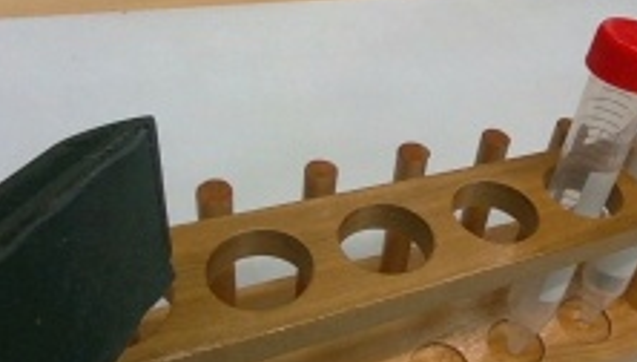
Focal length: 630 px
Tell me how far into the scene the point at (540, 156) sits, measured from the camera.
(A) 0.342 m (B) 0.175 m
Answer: B
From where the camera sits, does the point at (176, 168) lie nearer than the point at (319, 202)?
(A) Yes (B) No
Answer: B
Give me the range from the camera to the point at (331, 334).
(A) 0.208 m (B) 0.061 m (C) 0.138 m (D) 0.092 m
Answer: C
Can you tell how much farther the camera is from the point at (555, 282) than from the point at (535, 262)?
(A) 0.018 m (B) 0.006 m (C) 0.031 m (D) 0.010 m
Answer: C
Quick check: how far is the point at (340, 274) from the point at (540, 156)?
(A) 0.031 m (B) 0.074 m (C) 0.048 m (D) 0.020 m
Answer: B
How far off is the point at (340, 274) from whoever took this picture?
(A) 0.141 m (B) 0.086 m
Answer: A
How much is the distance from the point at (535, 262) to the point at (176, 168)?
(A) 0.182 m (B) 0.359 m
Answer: A
